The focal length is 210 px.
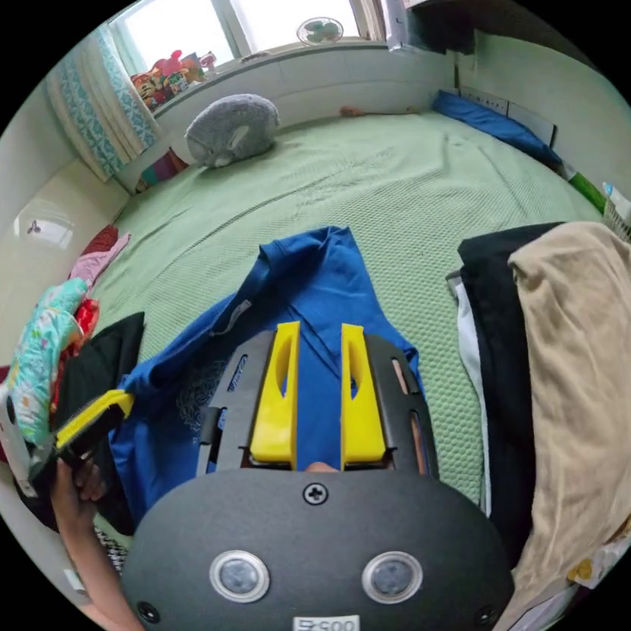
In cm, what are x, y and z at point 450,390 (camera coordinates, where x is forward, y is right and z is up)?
(19.3, 14.8, -8.0)

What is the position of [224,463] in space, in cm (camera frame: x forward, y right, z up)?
(5.3, -2.9, -4.5)

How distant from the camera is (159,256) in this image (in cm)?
51.3

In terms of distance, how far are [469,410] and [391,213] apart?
1.114ft

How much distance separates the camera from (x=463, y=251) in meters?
0.202

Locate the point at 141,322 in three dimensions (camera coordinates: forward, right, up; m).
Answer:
(0.360, -0.367, -0.008)

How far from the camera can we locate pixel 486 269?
173mm

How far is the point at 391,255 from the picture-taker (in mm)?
305

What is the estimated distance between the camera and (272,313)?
296mm

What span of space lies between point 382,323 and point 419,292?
0.073m

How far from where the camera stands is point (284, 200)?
1.561ft

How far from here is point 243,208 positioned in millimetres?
510

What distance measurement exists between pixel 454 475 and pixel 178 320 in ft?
1.573

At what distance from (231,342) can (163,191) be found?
1.301 meters

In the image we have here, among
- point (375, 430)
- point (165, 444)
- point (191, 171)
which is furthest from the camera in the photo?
point (191, 171)

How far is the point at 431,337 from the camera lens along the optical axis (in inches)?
8.98

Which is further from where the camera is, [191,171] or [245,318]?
[191,171]

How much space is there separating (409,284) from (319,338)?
143 mm

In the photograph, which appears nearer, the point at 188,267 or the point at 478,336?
the point at 478,336

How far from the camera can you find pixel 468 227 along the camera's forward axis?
29.5 cm

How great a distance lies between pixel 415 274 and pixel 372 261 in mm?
67

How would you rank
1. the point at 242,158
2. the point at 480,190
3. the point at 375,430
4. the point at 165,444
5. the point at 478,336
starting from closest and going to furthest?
the point at 375,430 → the point at 478,336 → the point at 165,444 → the point at 480,190 → the point at 242,158
